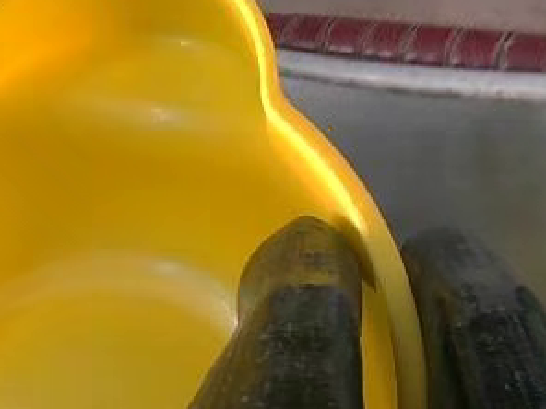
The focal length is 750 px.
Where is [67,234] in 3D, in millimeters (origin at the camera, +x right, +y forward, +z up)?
(-40, 148, -6)

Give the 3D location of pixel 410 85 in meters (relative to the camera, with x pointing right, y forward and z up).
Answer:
(0.048, 0.255, 0.041)

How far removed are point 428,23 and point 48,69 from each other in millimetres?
188

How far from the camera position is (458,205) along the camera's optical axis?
28.2 cm

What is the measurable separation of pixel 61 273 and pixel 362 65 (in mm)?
156

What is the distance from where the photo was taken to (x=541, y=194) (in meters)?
0.249

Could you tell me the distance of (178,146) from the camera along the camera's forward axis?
133 mm

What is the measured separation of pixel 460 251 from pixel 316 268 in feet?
0.055

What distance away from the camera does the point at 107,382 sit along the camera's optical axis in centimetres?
13.9

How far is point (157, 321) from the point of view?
0.465ft

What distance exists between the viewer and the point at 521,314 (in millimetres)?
69

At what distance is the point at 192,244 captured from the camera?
0.140 meters

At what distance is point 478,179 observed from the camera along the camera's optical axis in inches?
10.47

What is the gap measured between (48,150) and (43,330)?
0.120 feet

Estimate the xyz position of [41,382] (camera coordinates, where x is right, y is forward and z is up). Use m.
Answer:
(-0.044, 0.145, -0.034)

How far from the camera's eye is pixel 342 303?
0.237 ft

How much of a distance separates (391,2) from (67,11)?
0.685 feet

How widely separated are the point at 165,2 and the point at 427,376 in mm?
80
